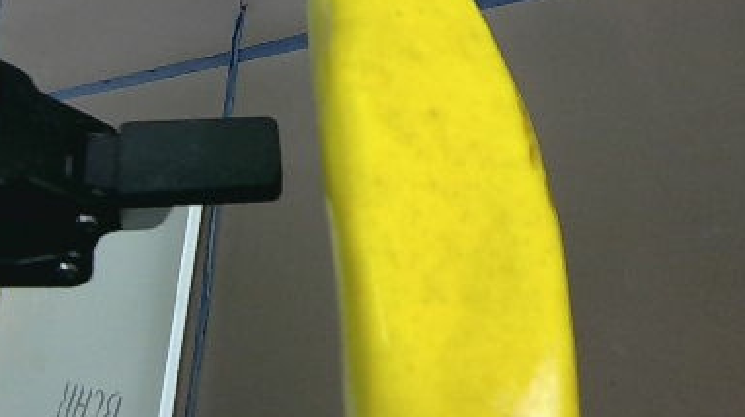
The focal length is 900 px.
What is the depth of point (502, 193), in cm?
12.6
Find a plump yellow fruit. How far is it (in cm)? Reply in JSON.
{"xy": [445, 232], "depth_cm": 12.2}
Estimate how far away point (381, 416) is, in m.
0.113
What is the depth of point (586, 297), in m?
0.390
